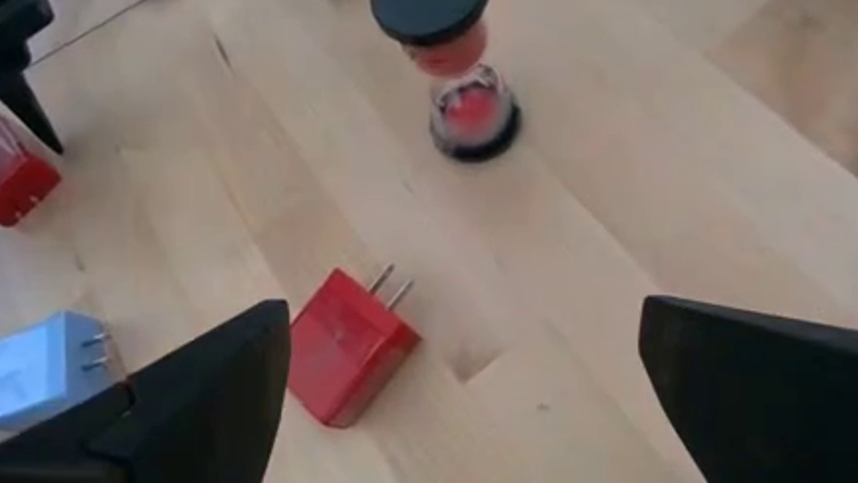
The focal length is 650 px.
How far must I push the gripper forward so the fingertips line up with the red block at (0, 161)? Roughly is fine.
28 cm

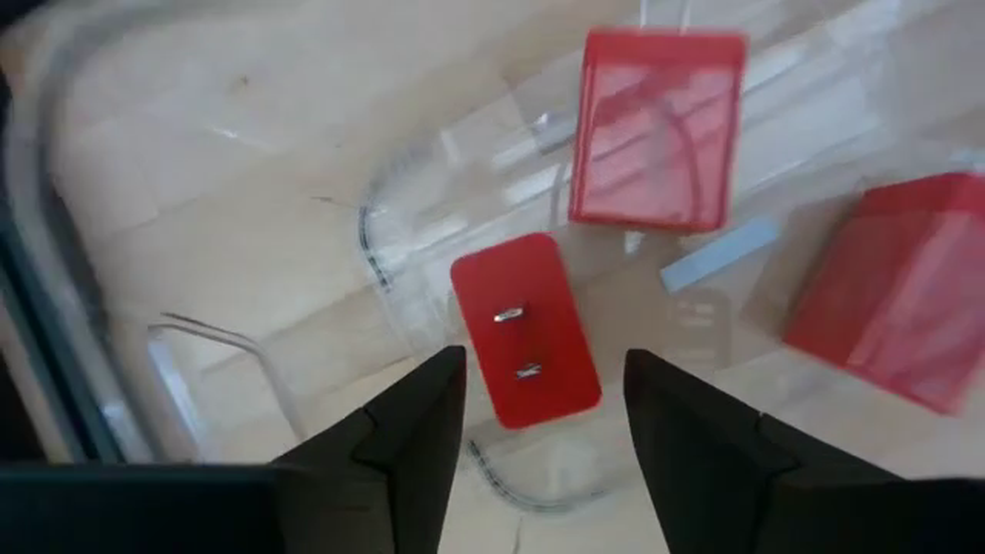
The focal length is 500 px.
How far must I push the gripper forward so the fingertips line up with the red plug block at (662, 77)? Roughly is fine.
6 cm

